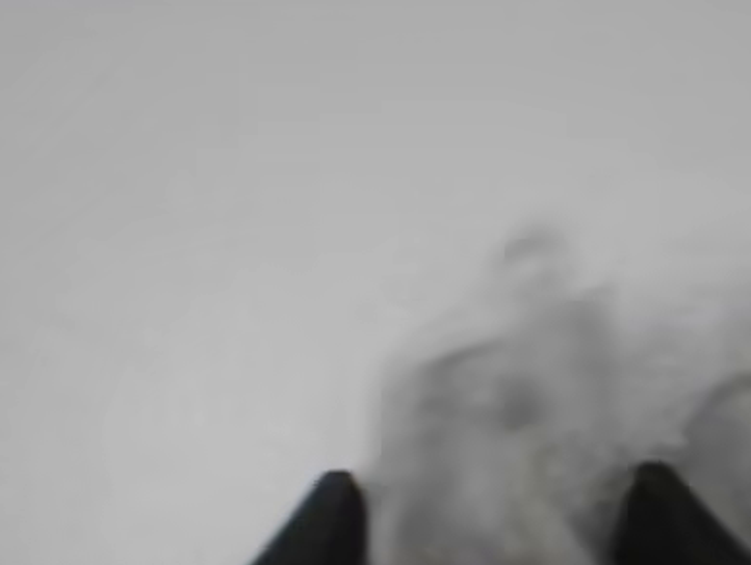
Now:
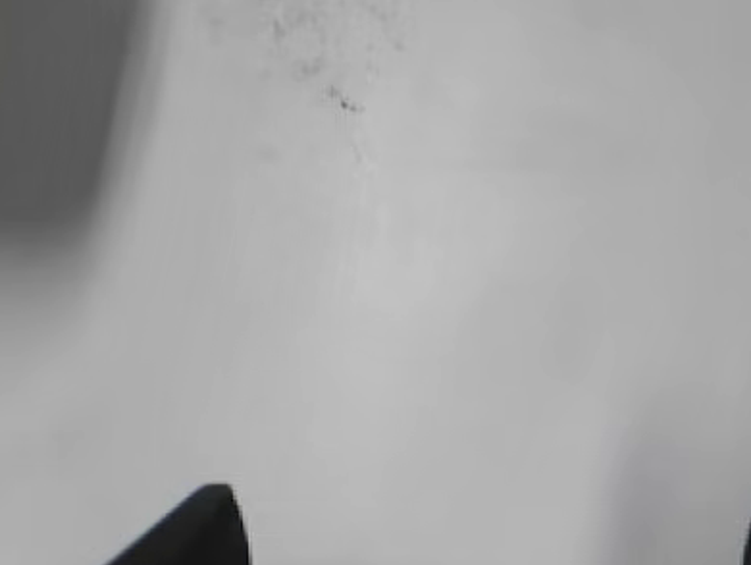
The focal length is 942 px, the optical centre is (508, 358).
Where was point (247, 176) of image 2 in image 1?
out of view
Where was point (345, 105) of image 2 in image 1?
out of view
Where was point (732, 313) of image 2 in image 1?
out of view
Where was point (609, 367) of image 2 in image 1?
out of view
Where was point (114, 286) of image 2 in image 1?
out of view
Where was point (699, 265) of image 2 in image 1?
out of view
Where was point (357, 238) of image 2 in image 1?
out of view
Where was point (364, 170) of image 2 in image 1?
out of view
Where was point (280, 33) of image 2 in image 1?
out of view
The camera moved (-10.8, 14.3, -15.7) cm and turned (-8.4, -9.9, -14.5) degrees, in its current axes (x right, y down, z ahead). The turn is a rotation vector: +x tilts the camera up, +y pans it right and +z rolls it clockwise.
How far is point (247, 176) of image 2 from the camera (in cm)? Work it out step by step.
Match in image 1: out of view, so can't triangulate
Depth by eye ≈ 30.1 cm
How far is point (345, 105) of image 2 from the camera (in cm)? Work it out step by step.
Match in image 1: out of view, so can't triangulate
Depth by eye ≈ 29.7 cm
